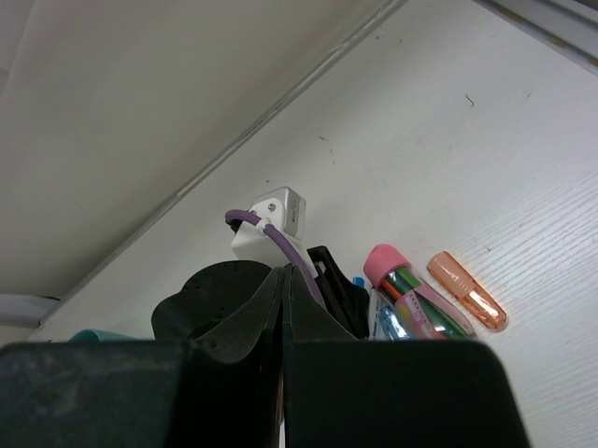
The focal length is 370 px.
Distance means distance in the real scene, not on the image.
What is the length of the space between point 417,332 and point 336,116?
0.339 metres

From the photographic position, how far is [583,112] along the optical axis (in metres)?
0.348

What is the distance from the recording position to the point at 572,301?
29.8 centimetres

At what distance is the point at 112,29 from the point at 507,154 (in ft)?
1.663

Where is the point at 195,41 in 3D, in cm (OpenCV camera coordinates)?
(-15.3, -26.9, 53.2)

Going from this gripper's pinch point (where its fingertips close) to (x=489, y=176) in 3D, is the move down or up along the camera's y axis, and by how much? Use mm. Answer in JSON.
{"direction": "up", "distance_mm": 70}

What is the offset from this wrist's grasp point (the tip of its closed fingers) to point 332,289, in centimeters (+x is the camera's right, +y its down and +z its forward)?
(3.1, 3.3, 15.5)

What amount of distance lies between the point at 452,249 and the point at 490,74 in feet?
0.708

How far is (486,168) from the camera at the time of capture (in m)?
0.381

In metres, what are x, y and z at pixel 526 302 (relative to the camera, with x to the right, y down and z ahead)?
(0.194, 0.066, 0.315)

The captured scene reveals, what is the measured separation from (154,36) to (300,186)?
11.36 inches

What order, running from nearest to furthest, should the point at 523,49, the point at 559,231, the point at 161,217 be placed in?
the point at 559,231
the point at 523,49
the point at 161,217

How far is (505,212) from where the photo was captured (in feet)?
1.161

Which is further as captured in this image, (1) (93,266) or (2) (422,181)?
(1) (93,266)

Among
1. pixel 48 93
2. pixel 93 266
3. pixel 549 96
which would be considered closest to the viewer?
pixel 549 96

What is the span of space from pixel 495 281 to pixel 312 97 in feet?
1.295

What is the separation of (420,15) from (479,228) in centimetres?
34.2

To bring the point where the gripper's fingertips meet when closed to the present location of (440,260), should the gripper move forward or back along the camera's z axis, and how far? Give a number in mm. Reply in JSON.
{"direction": "forward", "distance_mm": 209}

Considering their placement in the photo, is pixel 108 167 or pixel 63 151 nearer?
pixel 63 151

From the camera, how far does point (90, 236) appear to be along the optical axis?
771 millimetres

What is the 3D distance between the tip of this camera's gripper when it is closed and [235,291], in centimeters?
5.9

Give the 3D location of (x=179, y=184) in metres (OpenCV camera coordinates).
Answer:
(-0.241, -0.084, 0.736)

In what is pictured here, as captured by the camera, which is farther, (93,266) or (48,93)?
(93,266)

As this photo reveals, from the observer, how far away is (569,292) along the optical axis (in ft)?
0.987

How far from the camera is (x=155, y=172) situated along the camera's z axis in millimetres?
690

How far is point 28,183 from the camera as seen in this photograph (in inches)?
24.24

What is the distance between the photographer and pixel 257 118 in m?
0.667
